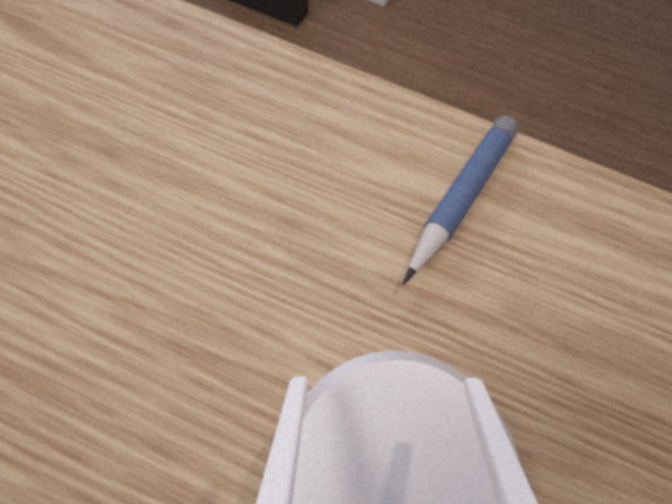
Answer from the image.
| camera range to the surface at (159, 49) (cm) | 25 |
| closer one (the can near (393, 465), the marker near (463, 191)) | can |
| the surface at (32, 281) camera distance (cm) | 19 |
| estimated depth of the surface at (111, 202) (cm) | 21 |
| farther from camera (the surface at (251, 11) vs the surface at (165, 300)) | surface at (251, 11) |
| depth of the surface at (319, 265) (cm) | 20 |
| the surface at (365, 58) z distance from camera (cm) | 142 |
